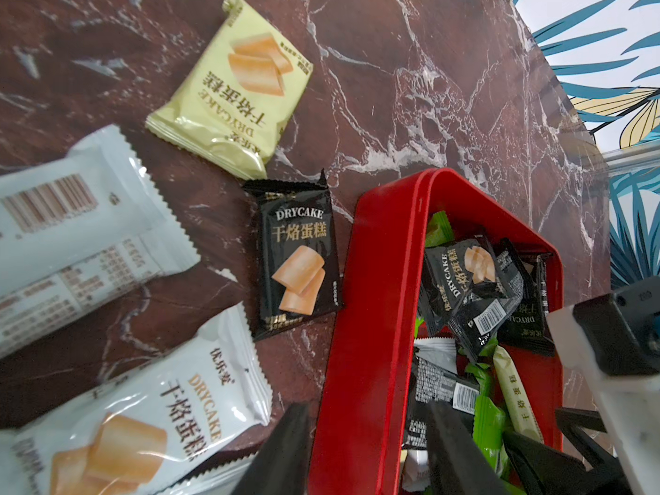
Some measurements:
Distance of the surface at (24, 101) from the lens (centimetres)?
Approximately 12.6 centimetres.
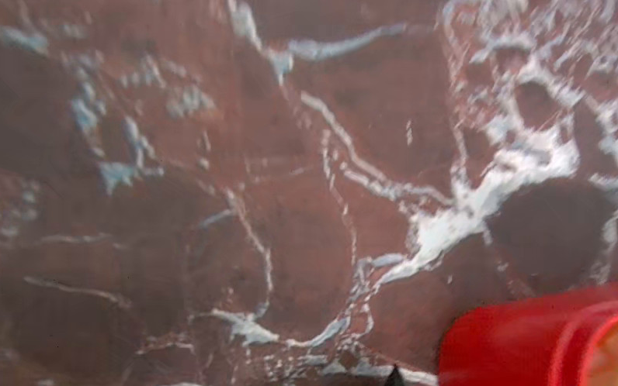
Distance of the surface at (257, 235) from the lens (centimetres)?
Approximately 15.6 centimetres.
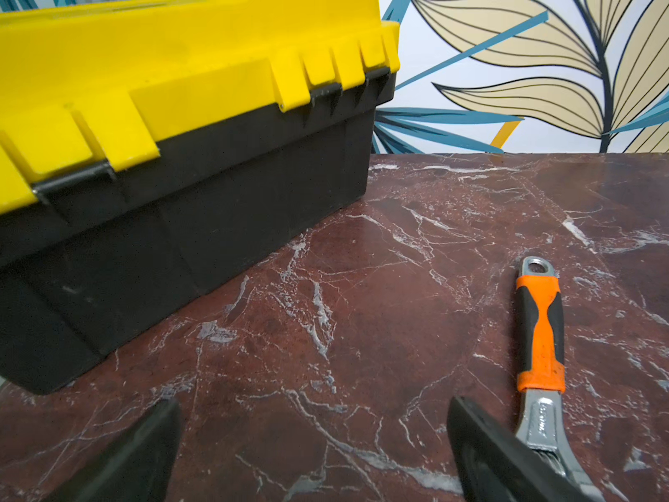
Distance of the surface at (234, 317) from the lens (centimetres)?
Approximately 22.3 centimetres.
